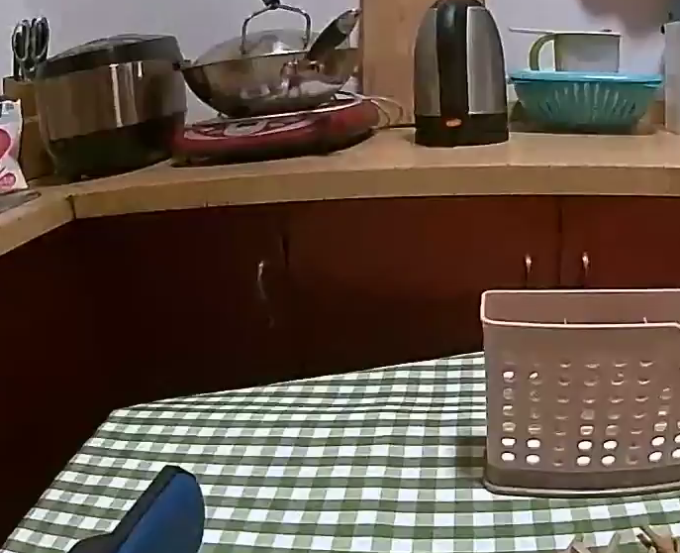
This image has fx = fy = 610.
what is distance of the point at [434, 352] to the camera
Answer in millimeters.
834
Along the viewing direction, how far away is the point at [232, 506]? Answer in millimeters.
461
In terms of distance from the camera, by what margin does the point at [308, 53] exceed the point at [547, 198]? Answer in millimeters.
146
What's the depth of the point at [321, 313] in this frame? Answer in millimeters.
854
